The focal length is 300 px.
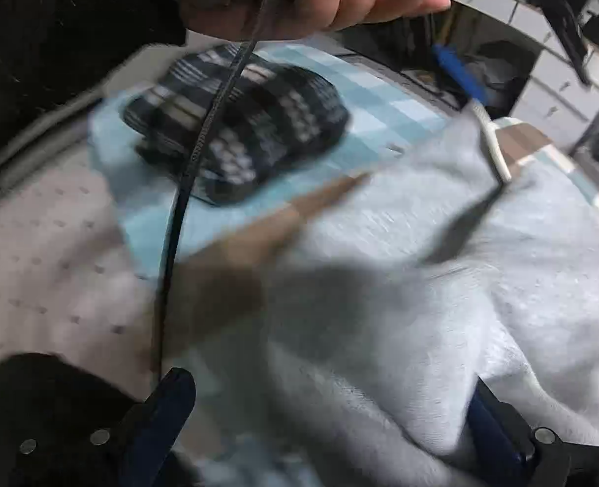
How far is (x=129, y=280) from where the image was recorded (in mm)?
711

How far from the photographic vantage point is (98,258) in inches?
29.08

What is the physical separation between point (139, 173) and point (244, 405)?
322 millimetres

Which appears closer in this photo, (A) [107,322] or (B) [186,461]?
(B) [186,461]

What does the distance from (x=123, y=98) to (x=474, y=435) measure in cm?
69.5

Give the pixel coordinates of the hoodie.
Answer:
(463, 310)

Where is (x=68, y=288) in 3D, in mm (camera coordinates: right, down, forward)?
(-667, 100, 681)

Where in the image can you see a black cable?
[177,216]

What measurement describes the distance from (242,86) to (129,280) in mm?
625

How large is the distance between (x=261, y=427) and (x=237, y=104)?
10.98 inches

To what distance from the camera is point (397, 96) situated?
0.551 m

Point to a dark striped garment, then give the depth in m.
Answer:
(241, 138), 0.276 m

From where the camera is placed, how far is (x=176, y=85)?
11.61 inches

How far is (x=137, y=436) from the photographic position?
61 millimetres

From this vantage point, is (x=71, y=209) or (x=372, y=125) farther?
(x=71, y=209)

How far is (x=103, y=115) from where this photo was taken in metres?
0.456

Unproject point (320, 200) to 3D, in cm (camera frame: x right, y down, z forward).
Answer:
(1.7, -3.6, 25.0)

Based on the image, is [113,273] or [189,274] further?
[113,273]

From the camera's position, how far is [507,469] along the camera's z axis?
4.9 cm

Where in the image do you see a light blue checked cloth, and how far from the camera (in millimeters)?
(374, 123), 471 millimeters

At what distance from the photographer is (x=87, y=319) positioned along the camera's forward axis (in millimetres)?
641
